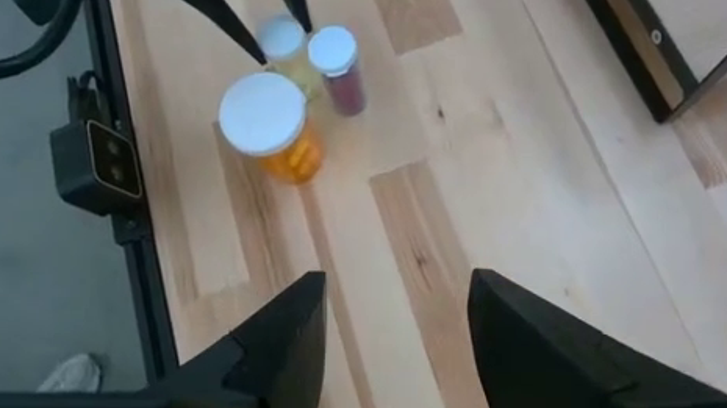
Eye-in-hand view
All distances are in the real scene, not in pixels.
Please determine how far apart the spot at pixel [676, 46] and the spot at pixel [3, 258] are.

It comes to 51.9 inches.

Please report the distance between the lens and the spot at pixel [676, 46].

It's roughly 10.3 inches from the lens.

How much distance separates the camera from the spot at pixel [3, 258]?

Somewhere near 44.2 inches.

